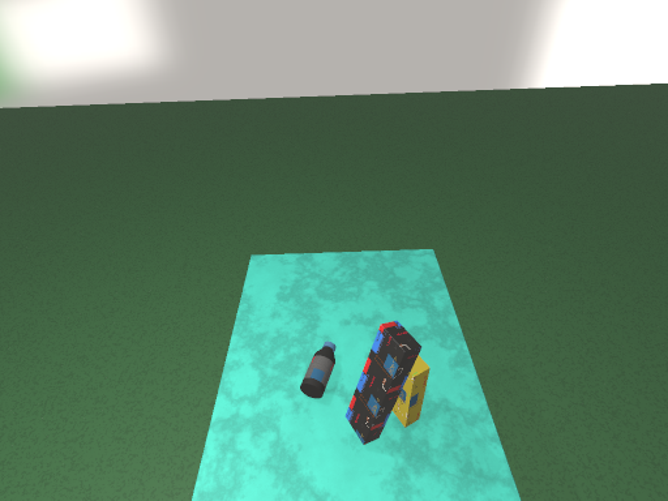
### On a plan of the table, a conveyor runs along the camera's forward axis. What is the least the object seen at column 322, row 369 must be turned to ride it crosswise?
72 degrees

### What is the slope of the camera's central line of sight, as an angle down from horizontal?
39 degrees

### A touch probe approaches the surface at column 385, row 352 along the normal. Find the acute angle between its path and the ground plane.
18 degrees

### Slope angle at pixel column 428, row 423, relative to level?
0 degrees

